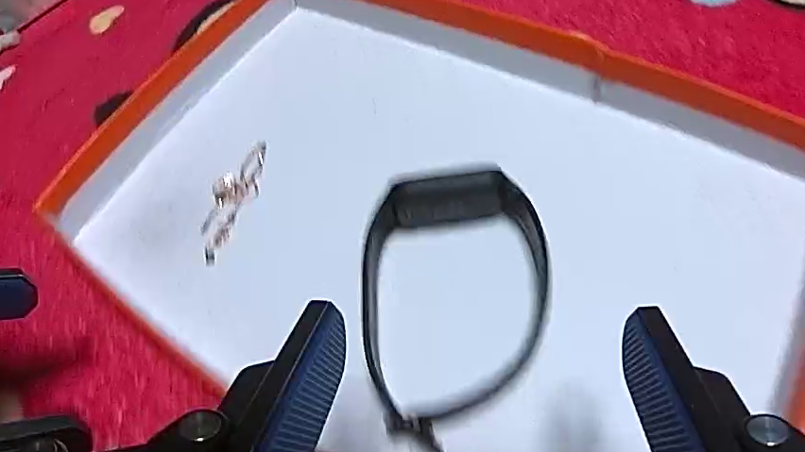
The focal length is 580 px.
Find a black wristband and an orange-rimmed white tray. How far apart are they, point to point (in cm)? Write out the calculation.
Black wristband: pixel (486, 193), depth ≈ 21.4 cm
Orange-rimmed white tray: pixel (691, 198), depth ≈ 22.8 cm
Offset across the image ≈ 8.4 cm
Depth offset = 22.8 - 21.4 = 1.4 cm
Straight-line distance = sqrt(offset across the image^2 + depth offset^2) = sqrt(8.4^2 + 1.4^2) = 8.5 cm
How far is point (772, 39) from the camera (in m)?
0.29
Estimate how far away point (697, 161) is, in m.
0.24
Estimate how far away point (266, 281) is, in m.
0.21
